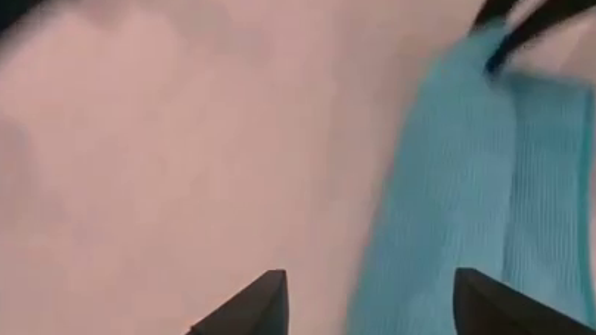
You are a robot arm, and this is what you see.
Question: Please tell me the depth of the spot at pixel (329, 27) as seen from the camera. Report lengths in inches. Digits only.
Answer: 12.0

Question: Give the depth of the spot at pixel (224, 244) relative to the camera. Report lengths in inches. Digits only.
Answer: 9.1

Question: Let me check the distance from the spot at pixel (329, 27) to the spot at pixel (193, 289). Report lengths in inches. Digits only.
Answer: 7.1

Question: Give me the depth of the spot at pixel (193, 289). Report lengths in inches. Digits only.
Answer: 8.7

Question: Taking 20in as the threshold, is the spot at pixel (303, 198) beyond it from the camera? Return a boolean.
Answer: false

Question: the spot at pixel (261, 309) or the spot at pixel (24, 12) nearer to camera
Answer: spot at pixel (261, 309)

